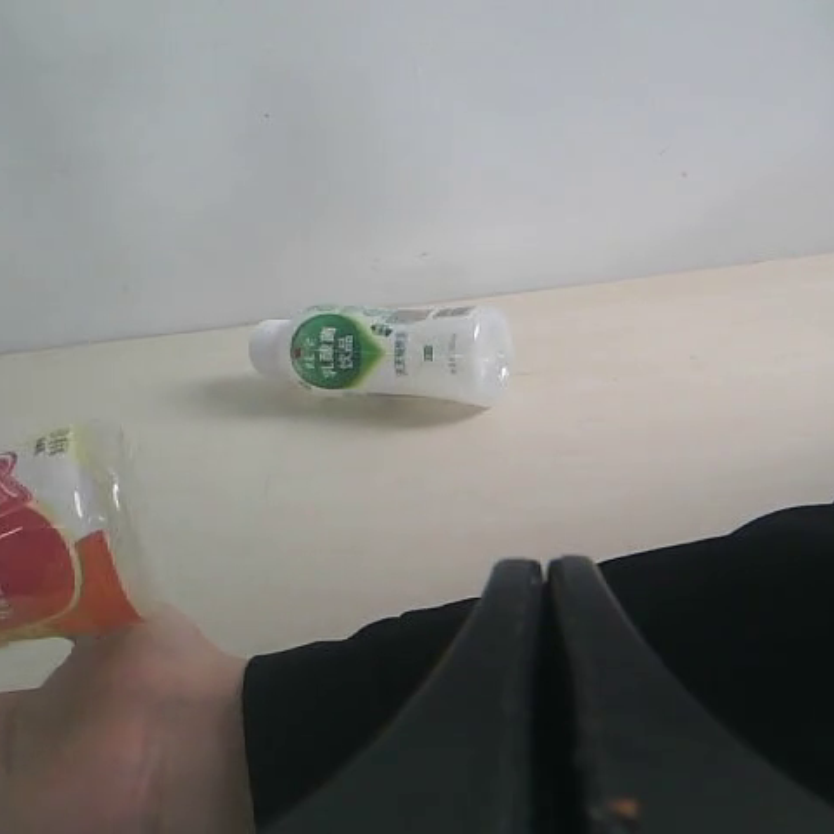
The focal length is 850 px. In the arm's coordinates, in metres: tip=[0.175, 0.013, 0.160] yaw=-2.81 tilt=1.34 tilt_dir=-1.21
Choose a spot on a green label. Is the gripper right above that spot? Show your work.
Green label: at (332, 351)
Spot straight below the gripper: below the image
Gap right in the image ≈ -0.141 m
Gap up in the image ≈ 0.358 m
Image right, in the arm's axes = (cos(yaw), sin(yaw)) = (cos(-2.81), sin(-2.81)) = (-0.946, -0.326)
Image up, in the arm's axes = (-sin(yaw), cos(yaw)) = (0.326, -0.946)
Move = gap right * image right + gap up * image up = -0.141 * (-0.946, -0.326) + 0.358 * (0.326, -0.946) = (0.250, -0.293) m
New position = tip + move = (0.175, 0.013) + (0.250, -0.293) = (0.425, -0.280) m
Distance to move = sqrt(0.250^2 + (-0.293)^2) = 0.385 m
Lined up (within 0.02 m)? 0.385 >= 0.02, so no
